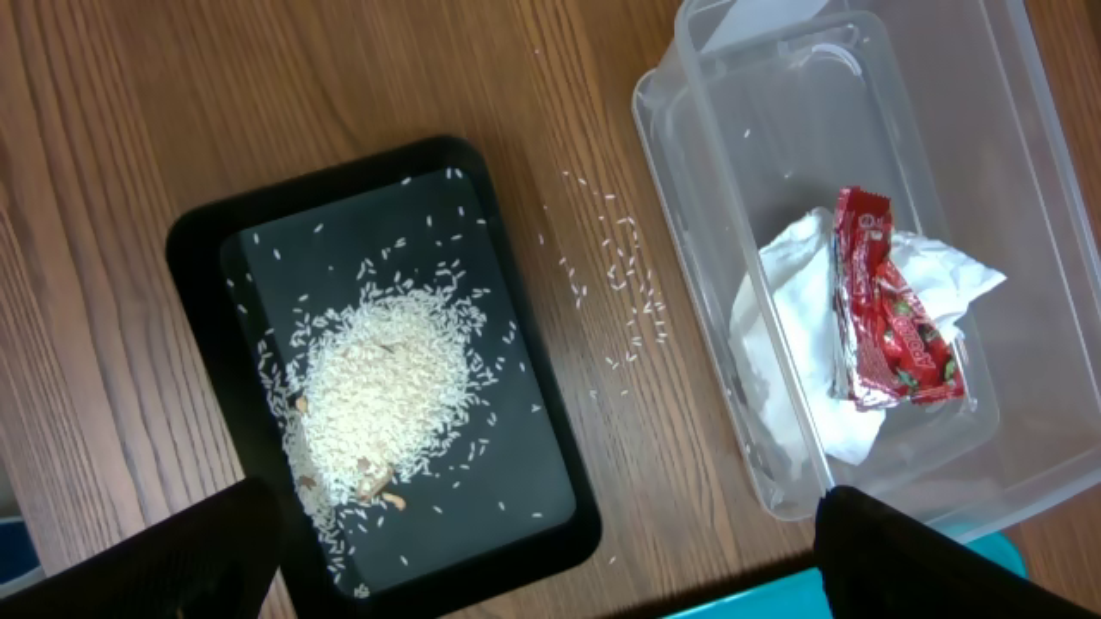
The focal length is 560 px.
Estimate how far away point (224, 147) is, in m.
0.348
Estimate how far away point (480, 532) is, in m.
0.368
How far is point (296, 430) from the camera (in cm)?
35.3
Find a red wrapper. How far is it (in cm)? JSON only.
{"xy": [897, 361], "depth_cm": 33.4}
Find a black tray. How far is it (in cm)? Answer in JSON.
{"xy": [479, 549], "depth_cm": 36.9}
